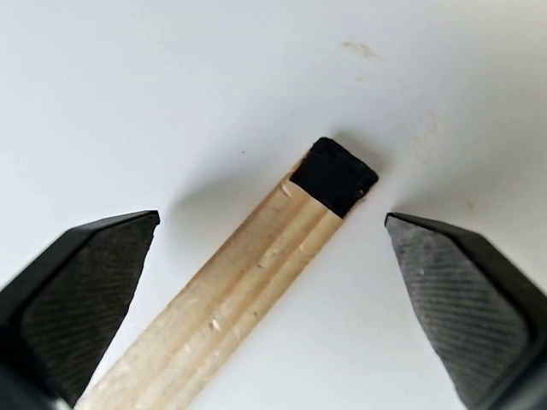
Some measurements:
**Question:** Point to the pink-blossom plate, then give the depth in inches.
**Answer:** I can't spot any pink-blossom plate.

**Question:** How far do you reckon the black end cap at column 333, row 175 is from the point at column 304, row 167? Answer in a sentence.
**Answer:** The estimated distance from the point at column 304, row 167 to the black end cap at column 333, row 175 is 0.4in.

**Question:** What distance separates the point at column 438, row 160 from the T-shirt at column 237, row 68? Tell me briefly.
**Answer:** I don't see the T-shirt anywhere in the frame.

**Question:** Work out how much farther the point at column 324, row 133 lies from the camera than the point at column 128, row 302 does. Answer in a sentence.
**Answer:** The difference in camera distance, the point at column 324, row 133 minus the point at column 128, row 302, is 1.0in.

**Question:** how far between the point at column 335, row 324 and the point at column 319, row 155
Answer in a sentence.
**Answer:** From the point at column 335, row 324 to the point at column 319, row 155 it is 2.5in.

